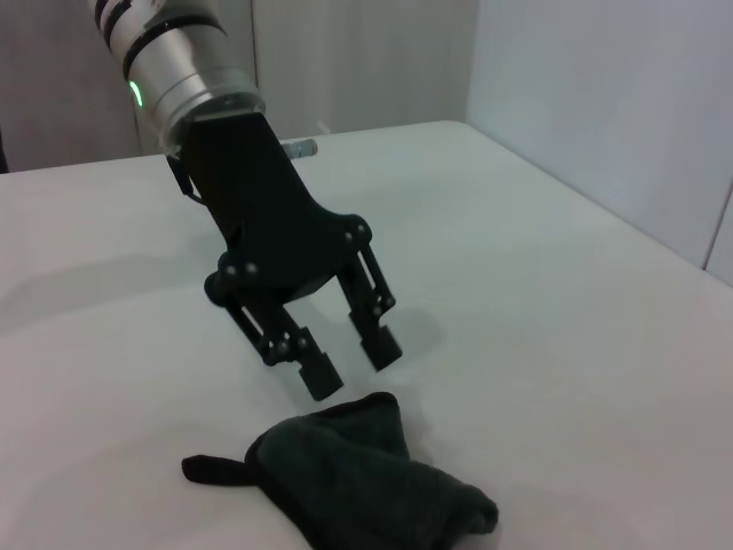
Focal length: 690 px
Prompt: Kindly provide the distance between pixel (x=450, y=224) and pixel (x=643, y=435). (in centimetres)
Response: 27.3

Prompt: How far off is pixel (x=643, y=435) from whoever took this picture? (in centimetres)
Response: 41.4

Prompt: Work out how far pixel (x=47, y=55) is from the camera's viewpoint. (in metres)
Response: 1.416

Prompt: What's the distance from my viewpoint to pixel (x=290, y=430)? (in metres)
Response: 0.366

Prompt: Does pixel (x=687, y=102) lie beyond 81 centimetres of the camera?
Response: No

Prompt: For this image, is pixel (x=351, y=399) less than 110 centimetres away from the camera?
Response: Yes

